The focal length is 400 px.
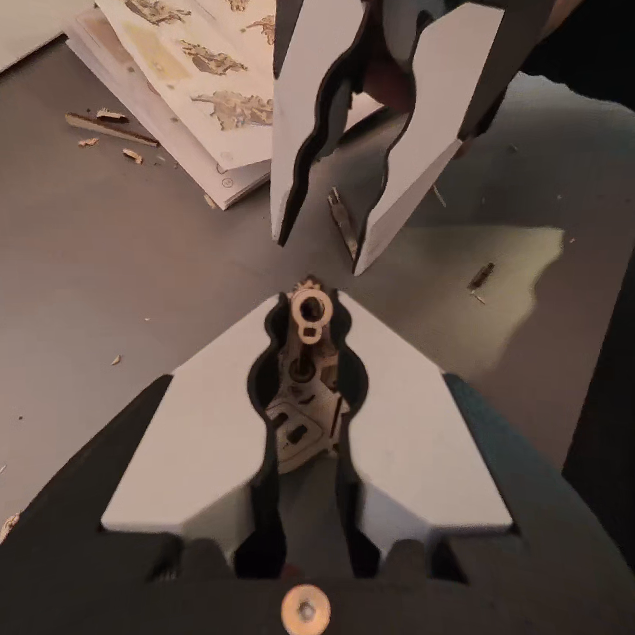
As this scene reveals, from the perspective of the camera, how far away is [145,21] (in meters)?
0.244

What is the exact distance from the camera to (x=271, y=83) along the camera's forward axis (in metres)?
0.272

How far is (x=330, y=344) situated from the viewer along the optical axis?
139mm

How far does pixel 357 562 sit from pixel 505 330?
14.7 cm

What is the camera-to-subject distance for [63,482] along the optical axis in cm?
6.7

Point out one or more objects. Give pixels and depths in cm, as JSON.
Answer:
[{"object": "instruction booklet", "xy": [194, 70], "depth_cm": 24.3}, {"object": "pale wooden model", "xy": [304, 419], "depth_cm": 14.4}]

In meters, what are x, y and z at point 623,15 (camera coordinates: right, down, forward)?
(0.152, -0.149, 0.209)

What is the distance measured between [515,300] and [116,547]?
237mm

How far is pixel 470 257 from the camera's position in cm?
24.5

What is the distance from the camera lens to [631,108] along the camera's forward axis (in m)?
0.258

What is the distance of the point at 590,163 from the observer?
0.296 metres

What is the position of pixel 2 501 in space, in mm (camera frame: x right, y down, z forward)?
(-130, 76, 156)

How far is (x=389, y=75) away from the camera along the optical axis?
0.199 metres

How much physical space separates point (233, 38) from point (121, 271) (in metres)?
0.190
